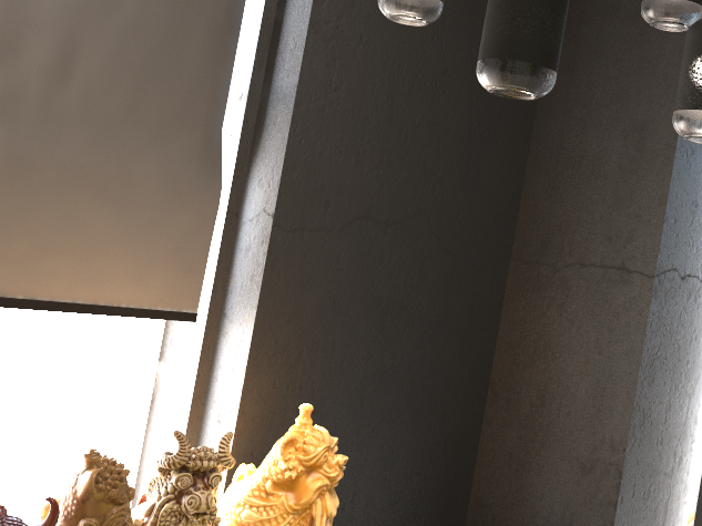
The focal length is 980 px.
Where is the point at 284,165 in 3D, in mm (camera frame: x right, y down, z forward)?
(-213, -314, 3159)

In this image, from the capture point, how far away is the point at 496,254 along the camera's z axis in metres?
3.78

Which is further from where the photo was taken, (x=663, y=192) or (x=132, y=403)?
(x=132, y=403)

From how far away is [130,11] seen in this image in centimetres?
302

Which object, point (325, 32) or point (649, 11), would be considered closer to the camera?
point (325, 32)

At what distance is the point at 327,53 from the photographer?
319 centimetres

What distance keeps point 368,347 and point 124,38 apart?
4.32 feet

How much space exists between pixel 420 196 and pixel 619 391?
3.19 feet

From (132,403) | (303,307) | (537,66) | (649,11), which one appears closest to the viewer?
(303,307)

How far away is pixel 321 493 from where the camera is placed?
9.21 ft

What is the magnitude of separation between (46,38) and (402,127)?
1.20 metres

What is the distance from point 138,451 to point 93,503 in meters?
1.11

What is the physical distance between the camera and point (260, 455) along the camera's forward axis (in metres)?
3.27

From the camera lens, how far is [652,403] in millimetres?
3370

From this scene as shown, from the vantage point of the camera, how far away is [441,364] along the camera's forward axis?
3.69 m

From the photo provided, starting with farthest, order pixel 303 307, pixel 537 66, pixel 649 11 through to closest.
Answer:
1. pixel 649 11
2. pixel 537 66
3. pixel 303 307

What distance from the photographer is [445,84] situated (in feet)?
11.5

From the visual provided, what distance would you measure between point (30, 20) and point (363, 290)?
1370 millimetres

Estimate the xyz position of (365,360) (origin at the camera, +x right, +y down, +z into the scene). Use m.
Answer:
(0.05, 0.34, 3.47)

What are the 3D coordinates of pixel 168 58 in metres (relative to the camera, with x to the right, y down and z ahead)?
(-0.58, -0.65, 3.11)

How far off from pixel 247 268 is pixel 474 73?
112cm

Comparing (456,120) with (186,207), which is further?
(456,120)

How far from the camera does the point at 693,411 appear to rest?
3525 millimetres
